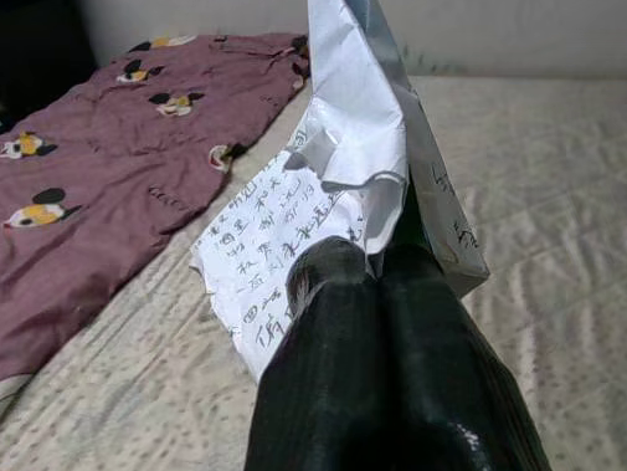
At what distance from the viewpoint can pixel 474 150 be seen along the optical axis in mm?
941

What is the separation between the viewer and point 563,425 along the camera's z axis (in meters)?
0.47

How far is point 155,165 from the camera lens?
965mm

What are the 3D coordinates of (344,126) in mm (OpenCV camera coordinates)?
(7, -24, 113)

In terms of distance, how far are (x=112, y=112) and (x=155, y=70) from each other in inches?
9.00

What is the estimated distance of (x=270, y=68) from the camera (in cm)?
132.1

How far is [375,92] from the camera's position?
0.10 m

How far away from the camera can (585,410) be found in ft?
1.59

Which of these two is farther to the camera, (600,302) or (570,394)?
(600,302)

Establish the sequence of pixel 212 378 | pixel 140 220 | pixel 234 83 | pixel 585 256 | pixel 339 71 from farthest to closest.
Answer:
pixel 234 83
pixel 140 220
pixel 585 256
pixel 212 378
pixel 339 71

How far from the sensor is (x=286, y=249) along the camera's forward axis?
5.52 inches

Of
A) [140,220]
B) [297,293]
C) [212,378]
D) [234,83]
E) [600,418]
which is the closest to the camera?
[297,293]

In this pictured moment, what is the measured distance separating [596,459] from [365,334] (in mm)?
492

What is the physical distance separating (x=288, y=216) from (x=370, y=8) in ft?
0.20

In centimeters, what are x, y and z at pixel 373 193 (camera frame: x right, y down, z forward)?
(1.1, -0.8, 9.2)

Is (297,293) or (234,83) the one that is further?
(234,83)

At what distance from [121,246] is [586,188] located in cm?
74.2

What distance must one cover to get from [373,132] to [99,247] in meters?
0.74

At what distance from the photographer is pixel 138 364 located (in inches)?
23.34

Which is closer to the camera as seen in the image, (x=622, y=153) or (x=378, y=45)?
(x=378, y=45)

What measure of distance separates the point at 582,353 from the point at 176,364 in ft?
1.50

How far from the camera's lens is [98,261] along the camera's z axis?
721mm

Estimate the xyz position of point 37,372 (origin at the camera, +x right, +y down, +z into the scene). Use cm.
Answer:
(-32.5, 16.1, 59.8)
